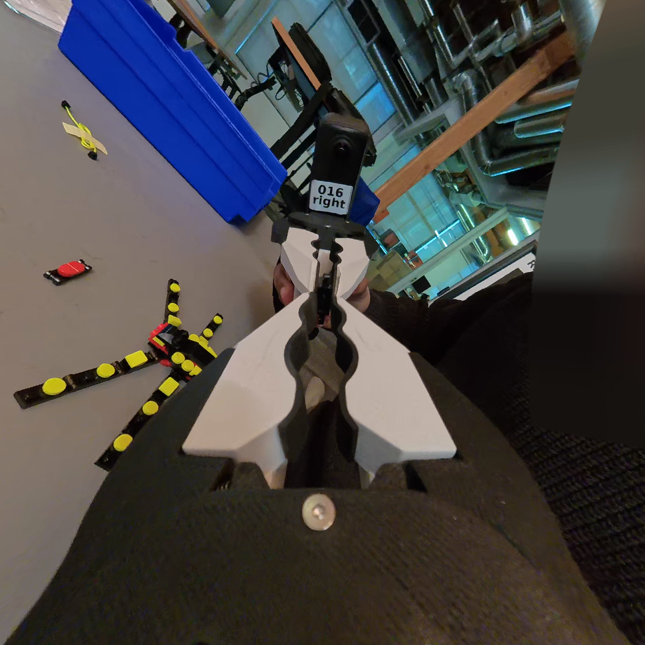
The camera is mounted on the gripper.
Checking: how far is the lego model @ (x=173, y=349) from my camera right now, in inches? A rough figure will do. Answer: About 7 in.
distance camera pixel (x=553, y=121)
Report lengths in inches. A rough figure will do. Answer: About 86 in.
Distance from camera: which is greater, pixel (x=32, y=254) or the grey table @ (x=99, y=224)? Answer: The grey table @ (x=99, y=224).
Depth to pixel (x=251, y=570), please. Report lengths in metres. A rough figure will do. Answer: About 0.04 m.
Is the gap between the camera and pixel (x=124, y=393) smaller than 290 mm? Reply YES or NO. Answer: YES.
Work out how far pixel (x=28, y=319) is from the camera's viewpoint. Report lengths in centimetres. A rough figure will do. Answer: About 15 cm.
